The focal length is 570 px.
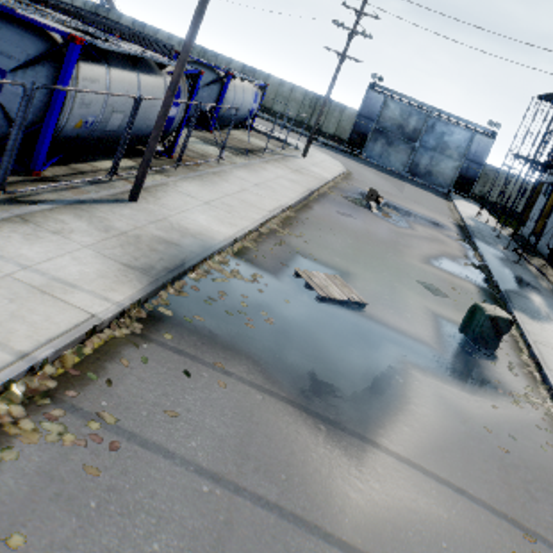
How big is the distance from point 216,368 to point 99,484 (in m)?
2.74

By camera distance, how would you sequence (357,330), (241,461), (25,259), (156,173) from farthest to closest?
(156,173) → (357,330) → (25,259) → (241,461)

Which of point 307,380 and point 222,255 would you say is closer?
point 307,380

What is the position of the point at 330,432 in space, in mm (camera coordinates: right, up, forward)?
(749, -1986, 7911)

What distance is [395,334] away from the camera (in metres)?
12.0

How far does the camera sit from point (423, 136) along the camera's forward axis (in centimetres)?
4646

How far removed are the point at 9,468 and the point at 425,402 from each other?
6300 mm

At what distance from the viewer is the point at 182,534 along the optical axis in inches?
222

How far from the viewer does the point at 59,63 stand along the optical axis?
11.6 metres

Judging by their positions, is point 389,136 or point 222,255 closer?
point 222,255

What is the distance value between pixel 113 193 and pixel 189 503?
28.3 feet

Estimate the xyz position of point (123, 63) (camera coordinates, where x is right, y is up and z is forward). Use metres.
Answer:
(-3.77, 5.32, 13.89)

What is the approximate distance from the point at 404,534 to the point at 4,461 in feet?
13.4

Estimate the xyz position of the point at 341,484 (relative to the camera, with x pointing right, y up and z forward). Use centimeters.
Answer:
(79, -233, 703)

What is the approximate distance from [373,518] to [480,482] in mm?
2218

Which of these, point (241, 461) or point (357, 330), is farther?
point (357, 330)

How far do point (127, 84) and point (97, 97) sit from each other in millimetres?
1366

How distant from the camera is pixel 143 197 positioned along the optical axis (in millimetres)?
13642

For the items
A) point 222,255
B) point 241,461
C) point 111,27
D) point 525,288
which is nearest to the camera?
point 241,461

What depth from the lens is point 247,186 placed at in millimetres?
18938

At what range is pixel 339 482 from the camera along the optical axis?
278 inches

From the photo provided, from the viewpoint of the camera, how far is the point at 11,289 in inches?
311

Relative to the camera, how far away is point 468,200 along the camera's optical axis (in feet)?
150
